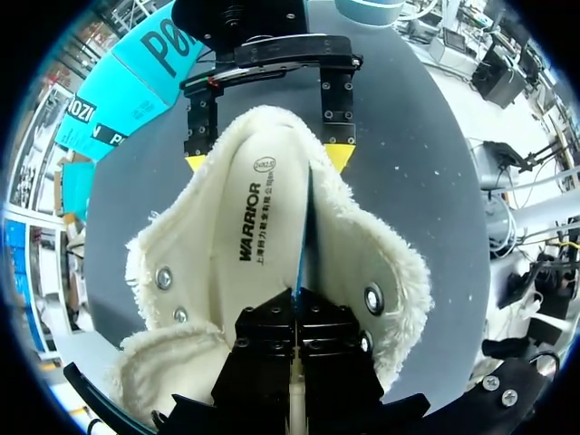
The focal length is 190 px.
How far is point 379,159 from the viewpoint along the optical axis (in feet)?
0.488

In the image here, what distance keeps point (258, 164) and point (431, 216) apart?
148 mm

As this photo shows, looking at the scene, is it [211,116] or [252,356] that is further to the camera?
[211,116]

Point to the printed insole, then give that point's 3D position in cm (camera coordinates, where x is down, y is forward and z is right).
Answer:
(255, 246), at (1.4, 11.2, -2.4)

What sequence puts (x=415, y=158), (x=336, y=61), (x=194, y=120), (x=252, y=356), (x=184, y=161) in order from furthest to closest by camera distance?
1. (x=184, y=161)
2. (x=415, y=158)
3. (x=194, y=120)
4. (x=336, y=61)
5. (x=252, y=356)

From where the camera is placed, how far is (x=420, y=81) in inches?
6.20

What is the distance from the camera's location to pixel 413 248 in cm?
13.5

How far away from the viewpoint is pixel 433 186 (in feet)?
0.458

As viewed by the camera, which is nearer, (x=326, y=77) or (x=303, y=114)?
(x=326, y=77)

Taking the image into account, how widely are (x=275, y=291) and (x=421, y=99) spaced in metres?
0.250

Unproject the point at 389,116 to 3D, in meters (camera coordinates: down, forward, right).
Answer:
(-0.107, 0.154, 0.094)

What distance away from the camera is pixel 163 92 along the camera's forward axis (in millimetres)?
182

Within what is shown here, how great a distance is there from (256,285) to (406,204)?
0.132 meters

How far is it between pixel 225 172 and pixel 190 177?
0.262ft

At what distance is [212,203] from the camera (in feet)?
0.360

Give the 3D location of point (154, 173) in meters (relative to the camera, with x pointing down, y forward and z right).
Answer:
(-0.059, 0.180, -0.169)

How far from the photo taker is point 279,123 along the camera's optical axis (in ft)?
0.399

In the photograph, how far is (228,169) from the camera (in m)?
0.121
